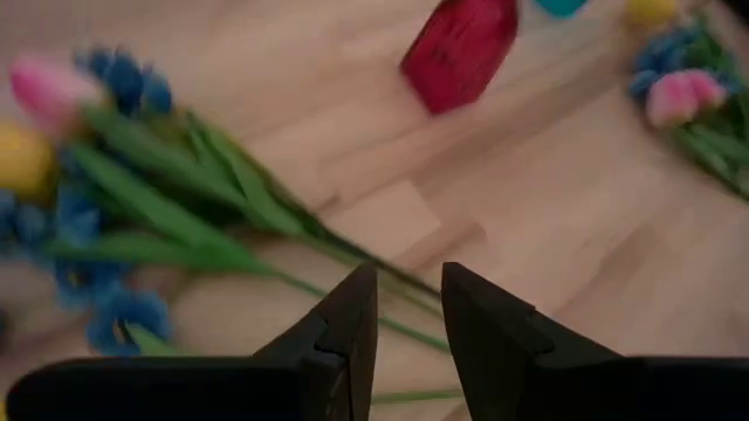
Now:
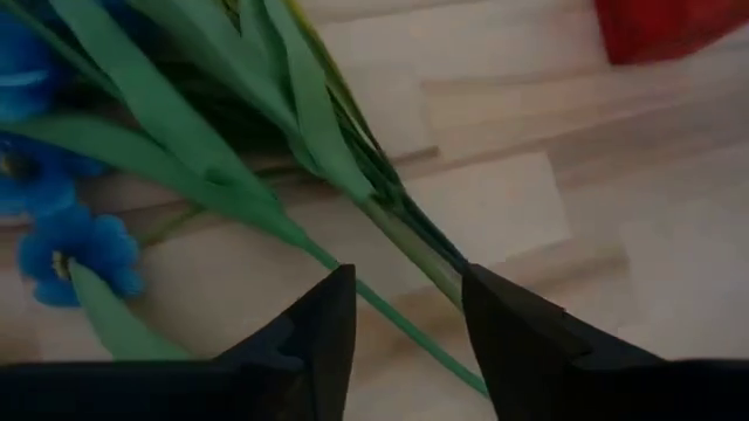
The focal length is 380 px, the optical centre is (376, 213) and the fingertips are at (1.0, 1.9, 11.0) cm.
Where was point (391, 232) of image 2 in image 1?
[325, 250]
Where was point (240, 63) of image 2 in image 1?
[205, 179]
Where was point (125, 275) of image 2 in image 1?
[162, 324]
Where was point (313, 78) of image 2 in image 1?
[250, 176]
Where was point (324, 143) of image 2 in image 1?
[265, 207]
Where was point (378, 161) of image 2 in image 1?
[304, 211]
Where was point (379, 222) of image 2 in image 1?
[315, 247]
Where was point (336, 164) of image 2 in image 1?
[278, 215]
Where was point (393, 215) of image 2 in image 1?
[322, 240]
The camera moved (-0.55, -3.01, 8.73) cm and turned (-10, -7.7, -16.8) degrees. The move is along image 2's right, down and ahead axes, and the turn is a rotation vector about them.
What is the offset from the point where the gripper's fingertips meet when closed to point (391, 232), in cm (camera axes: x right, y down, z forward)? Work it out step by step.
In image 1: (325, 250)
Lens distortion: small
Without the rotation = (325, 250) rotated by (10, 7.7, 16.8) degrees = (377, 176)
Disparity in y = 176 - 232 = -56 px
Pixels from centre = 176 - 213 = -37 px
Depth = (focal length * move down - pixels from centre * move ahead) / disparity = (380 * (-3.01) - (-37) * 8.73) / (-56) = (-1143.8 - (-323.01)) / (-56) = -820.79 / (-56) = 14.7 cm
Right of the camera = (x - centre x) * depth / focal length = (391 - 376) * 14.7 / 380 = 0.6 cm
Down from the camera = (y - centre y) * depth / focal length = (232 - 213) * 14.7 / 380 = 0.7 cm
Offset = (right, down, depth) - fingertips = (0.6, 0.7, 14.7) - (1.0, 1.9, 11.0) = (-0.4, -1.2, 3.7) cm
Between the fingers? no
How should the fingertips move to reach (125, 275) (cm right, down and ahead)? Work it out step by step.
In image 1: (162, 324)
Lens distortion: small
Without the rotation = (162, 324) rotated by (10, 7.7, 16.8) degrees = (217, 198)
Disparity in x = 217 - 125 = 92 px
Pixels from centre = 217 - 376 = -159 px
Depth = (focal length * move right - pixels from centre * move ahead) / disparity = (380 * (-0.55) - (-159) * 8.73) / 92 = (-209 - (-1388.07)) / 92 = 1179.07 / 92 = 12.8 cm
Right of the camera = (x - centre x) * depth / focal length = (125 - 376) * 12.8 / 380 = -8.5 cm
Down from the camera = (y - centre y) * depth / focal length = (275 - 213) * 12.8 / 380 = 2.1 cm
Offset = (right, down, depth) - fingertips = (-8.5, 2.1, 12.8) - (1.0, 1.9, 11.0) = (-9.5, 0.2, 1.8) cm
Between the fingers? no
